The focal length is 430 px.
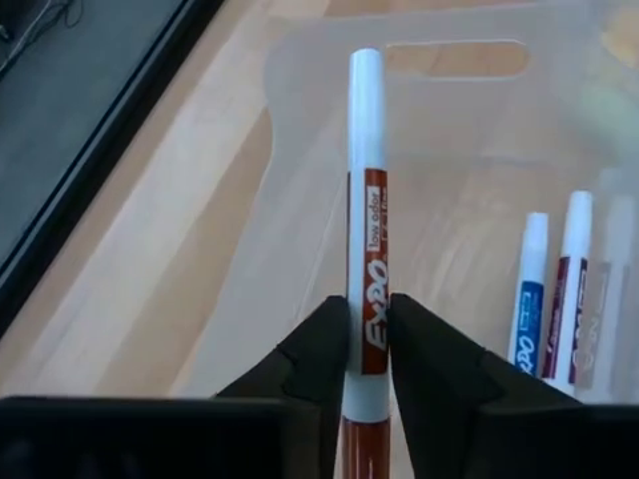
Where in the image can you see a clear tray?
(497,147)

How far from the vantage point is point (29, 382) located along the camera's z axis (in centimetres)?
27.5

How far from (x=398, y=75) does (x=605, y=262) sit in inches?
5.88

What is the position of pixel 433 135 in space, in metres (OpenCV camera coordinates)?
(0.061, -0.056, 0.229)

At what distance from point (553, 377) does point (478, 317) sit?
0.123ft

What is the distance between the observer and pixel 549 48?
0.15m

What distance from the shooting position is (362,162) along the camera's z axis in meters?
0.11

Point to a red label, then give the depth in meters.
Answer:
(377, 266), 0.102 meters

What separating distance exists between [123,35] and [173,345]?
2.60m

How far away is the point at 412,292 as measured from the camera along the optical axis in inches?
7.95

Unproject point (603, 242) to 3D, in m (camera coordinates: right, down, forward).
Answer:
(0.119, 0.001, 0.177)

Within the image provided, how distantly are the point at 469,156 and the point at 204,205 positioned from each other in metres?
0.16

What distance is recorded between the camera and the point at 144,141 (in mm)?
321

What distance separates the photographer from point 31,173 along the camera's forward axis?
2.18m

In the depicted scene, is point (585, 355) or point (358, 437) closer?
point (358, 437)

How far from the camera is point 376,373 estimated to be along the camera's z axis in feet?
0.32

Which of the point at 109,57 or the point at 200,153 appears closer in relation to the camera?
the point at 200,153

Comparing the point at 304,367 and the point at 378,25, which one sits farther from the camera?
the point at 378,25

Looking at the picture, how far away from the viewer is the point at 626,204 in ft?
0.59
